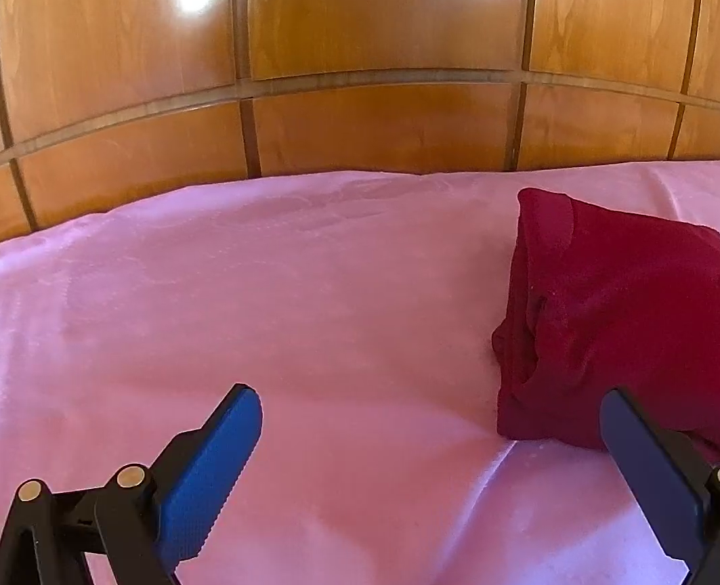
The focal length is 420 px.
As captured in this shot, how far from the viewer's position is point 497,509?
0.183 metres

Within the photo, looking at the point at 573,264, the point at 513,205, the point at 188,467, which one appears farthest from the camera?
the point at 513,205

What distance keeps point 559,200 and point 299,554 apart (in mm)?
309

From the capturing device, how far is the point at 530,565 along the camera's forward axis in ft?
0.512

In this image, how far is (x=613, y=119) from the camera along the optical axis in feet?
1.825

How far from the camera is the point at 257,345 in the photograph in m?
0.300

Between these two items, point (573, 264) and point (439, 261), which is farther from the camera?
point (439, 261)

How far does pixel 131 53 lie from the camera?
1.393 ft

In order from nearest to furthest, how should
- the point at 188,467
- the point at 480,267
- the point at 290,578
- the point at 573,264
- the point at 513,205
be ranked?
the point at 188,467 < the point at 290,578 < the point at 573,264 < the point at 480,267 < the point at 513,205

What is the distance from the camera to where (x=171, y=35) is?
422mm

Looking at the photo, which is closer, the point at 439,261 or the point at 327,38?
the point at 439,261

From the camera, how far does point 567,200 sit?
0.303 m

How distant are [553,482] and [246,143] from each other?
0.524 metres

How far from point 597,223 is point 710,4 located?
647mm

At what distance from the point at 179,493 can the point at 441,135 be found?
56.8 centimetres

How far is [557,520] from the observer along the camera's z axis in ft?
0.560

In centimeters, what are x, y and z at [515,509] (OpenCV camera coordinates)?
(7.4, 11.2, 18.1)

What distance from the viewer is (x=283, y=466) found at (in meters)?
0.218

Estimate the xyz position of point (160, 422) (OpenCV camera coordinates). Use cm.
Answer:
(-13.8, 8.7, 25.1)

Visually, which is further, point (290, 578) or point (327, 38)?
point (327, 38)

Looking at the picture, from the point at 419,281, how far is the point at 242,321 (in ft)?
0.481

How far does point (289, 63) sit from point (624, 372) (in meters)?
0.498

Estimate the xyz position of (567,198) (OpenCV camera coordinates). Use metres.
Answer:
(0.169, -0.077, 0.306)
